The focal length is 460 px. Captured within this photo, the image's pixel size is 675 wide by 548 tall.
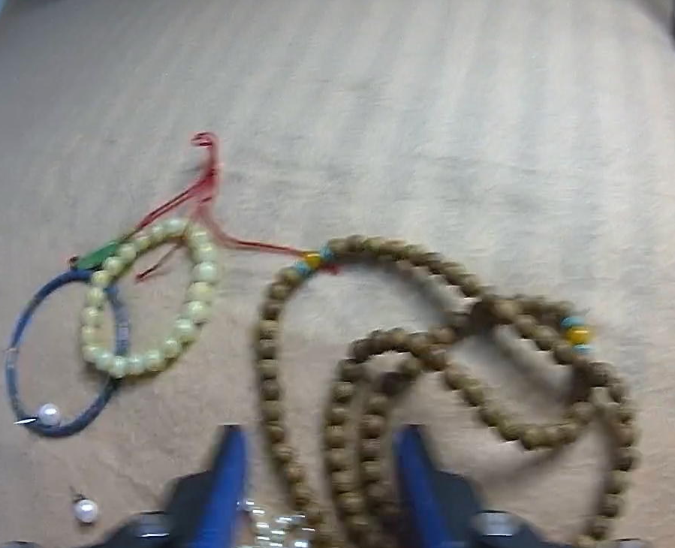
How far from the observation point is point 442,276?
0.134 m

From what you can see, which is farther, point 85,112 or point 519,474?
point 85,112

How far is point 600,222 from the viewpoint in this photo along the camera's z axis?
0.133 m

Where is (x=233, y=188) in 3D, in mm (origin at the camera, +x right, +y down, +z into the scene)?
(-39, -33, 173)

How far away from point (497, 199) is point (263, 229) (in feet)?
0.265

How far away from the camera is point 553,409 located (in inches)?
4.46

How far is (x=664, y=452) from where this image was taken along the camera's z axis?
0.326 ft

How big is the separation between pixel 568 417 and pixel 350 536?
0.068 m

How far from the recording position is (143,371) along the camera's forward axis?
0.482 ft

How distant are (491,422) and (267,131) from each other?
0.138 m

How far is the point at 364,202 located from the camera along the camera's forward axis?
6.14 inches

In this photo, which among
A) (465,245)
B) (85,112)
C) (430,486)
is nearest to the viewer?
(430,486)

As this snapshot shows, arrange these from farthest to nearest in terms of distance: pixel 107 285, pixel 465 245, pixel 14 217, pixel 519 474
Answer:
pixel 14 217 → pixel 107 285 → pixel 465 245 → pixel 519 474

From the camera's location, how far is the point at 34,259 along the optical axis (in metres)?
0.191

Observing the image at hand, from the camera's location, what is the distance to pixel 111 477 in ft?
0.444

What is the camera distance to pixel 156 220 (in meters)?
0.177

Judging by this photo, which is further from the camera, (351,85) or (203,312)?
(351,85)

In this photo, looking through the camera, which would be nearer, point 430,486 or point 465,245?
point 430,486

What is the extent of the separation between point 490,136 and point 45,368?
197 mm

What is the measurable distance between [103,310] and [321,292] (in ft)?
0.291

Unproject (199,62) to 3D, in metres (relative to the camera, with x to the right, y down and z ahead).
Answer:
(-0.071, -0.113, 0.219)

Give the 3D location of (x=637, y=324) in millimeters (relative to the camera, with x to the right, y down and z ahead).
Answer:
(90, 13, 117)

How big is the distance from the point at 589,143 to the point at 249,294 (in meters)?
0.133
